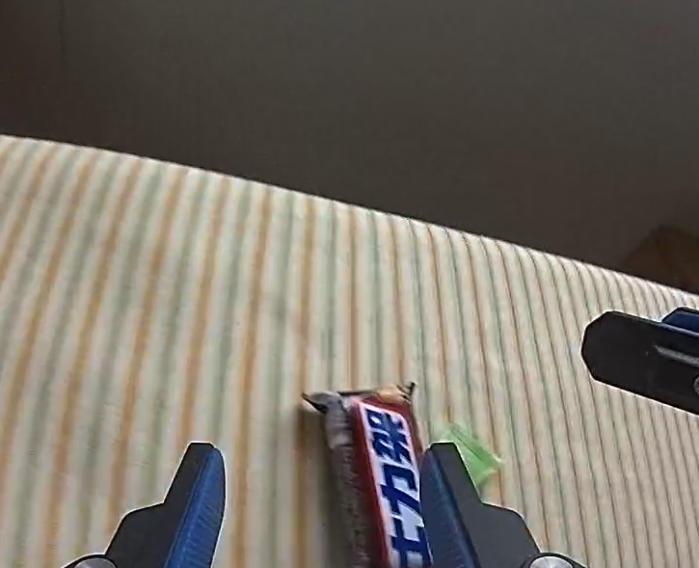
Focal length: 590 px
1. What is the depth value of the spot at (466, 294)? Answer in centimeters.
25.2cm.
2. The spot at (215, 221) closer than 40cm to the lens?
Yep.
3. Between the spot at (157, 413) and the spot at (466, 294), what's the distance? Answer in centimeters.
13.9cm.
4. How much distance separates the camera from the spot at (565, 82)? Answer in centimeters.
62.5cm.
